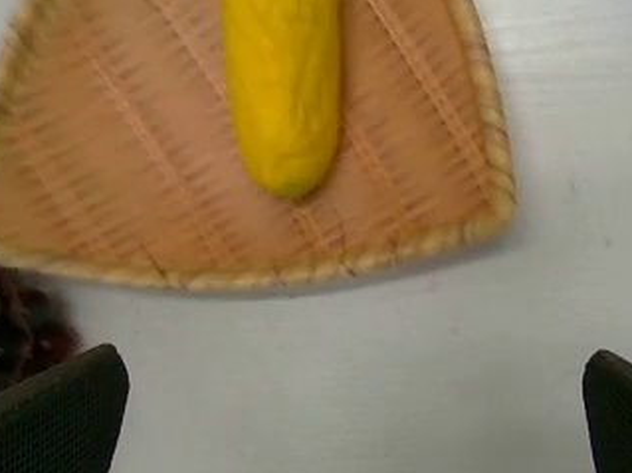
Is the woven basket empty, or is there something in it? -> The basket isn't empty, as a long yellow item is lying in it.
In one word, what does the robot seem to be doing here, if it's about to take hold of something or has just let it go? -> Pick-and-place
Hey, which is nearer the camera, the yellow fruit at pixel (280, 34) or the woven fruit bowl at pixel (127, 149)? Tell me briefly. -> Should be the yellow fruit.
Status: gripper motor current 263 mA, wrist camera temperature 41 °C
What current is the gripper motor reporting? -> It reports 263 mA
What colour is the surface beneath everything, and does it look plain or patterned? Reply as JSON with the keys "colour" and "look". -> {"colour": "white", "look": "plain"}
